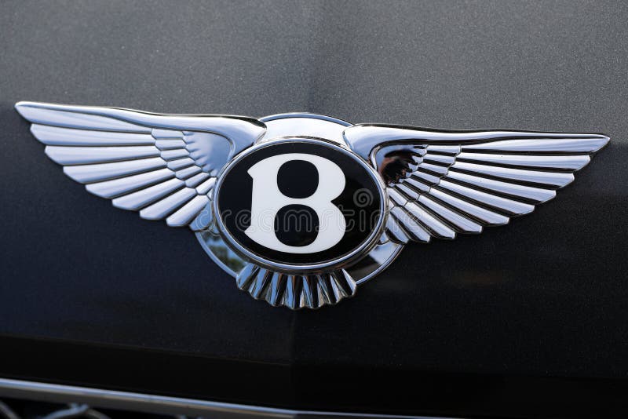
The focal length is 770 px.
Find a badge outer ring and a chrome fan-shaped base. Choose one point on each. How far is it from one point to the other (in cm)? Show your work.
Badge outer ring: pixel (312, 267), depth: about 27.8 cm
Chrome fan-shaped base: pixel (295, 287), depth: about 28.3 cm
Gap across the image: about 1.0 cm
Depth gap = 28.3 - 27.8 = 0.5 cm
Total distance = sqrt(gap across the image^2 + depth gap^2) = sqrt(1.0^2 + 0.5^2) = 1.1 cm
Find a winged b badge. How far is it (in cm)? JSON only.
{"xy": [308, 187], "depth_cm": 27.7}
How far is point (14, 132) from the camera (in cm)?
29.7
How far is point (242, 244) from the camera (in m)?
0.280
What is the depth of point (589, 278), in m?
0.286
